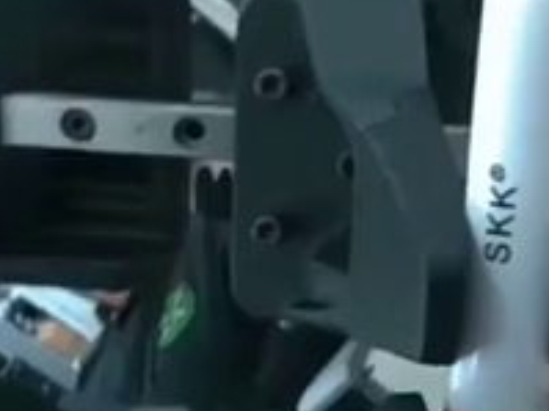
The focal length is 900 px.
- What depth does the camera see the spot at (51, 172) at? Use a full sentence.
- The scene depth at the spot at (51, 172) is 17.7 cm.
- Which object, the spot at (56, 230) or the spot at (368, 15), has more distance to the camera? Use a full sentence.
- Of the pair the spot at (56, 230) and the spot at (368, 15), the one farther out is the spot at (56, 230).
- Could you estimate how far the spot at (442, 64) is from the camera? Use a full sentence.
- The scene depth at the spot at (442, 64) is 14.7 cm.
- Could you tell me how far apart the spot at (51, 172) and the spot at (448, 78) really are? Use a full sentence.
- The actual distance between the spot at (51, 172) and the spot at (448, 78) is close to 7.8 cm.
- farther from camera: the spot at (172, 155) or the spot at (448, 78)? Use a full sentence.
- Of the spot at (172, 155) and the spot at (448, 78), the one sitting further away is the spot at (172, 155).
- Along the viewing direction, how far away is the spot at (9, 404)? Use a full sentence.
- In camera coordinates, the spot at (9, 404) has a depth of 51.2 cm.
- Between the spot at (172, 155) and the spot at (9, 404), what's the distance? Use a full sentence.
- The estimated distance from the spot at (9, 404) to the spot at (172, 155) is 38.7 cm.
